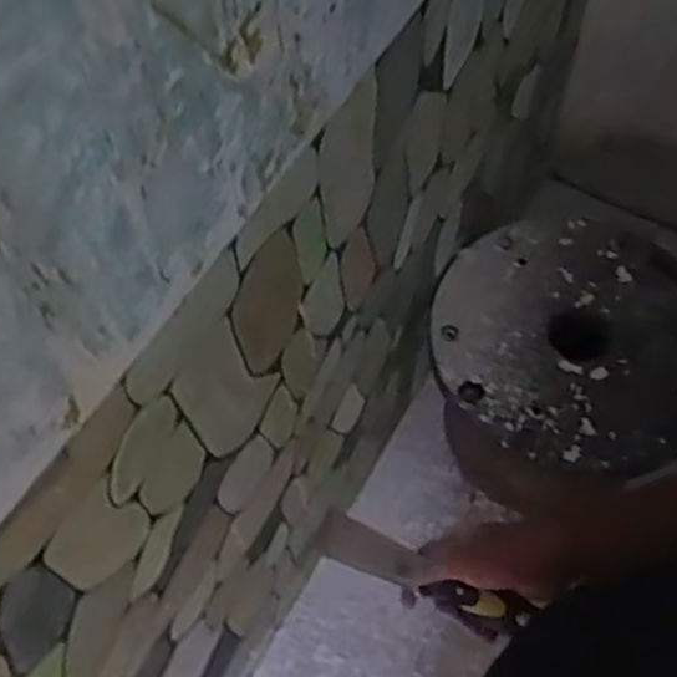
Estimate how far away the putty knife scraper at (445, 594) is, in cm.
66.9
